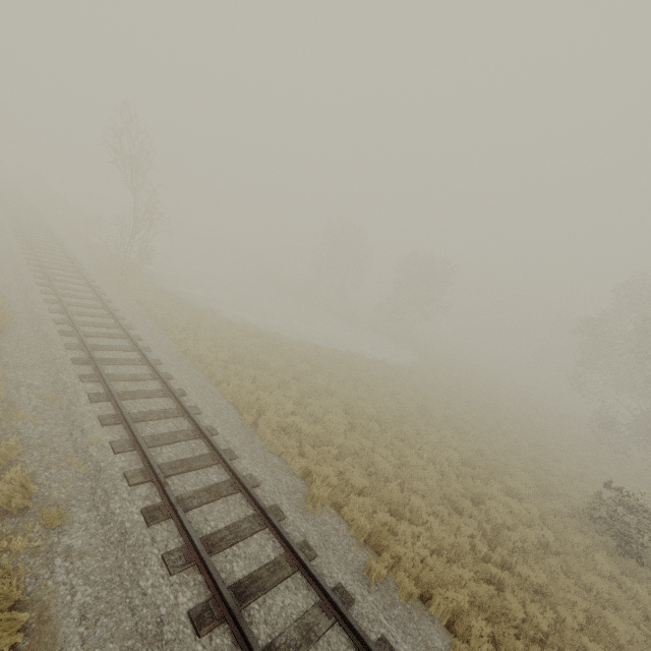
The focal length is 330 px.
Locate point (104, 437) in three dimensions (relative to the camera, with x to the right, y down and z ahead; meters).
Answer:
(-4.90, 2.49, 7.20)

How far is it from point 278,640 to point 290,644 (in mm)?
191

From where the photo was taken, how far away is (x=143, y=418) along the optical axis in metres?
8.21

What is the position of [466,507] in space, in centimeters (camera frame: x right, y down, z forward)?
(456, 588, 1055)

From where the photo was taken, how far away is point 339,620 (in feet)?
17.5

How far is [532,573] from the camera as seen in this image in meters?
8.50

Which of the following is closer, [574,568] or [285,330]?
[574,568]

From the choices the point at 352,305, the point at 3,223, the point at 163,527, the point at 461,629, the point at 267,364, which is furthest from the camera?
the point at 352,305

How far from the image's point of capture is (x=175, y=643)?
4363mm

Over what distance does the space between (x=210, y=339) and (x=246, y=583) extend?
12.9 metres

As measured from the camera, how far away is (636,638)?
7906 mm

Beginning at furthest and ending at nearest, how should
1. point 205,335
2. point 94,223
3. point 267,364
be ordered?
1. point 94,223
2. point 205,335
3. point 267,364

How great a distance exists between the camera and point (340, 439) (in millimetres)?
11625

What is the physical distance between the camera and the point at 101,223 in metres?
31.2

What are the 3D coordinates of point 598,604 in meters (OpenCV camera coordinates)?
(7.23, 7.39, 8.62)

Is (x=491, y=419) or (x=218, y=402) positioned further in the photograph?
(x=491, y=419)

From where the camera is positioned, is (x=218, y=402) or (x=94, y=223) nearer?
(x=218, y=402)

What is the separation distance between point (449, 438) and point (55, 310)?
1698 cm

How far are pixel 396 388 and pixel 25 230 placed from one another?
2538cm

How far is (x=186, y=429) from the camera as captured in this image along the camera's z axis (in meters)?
8.42
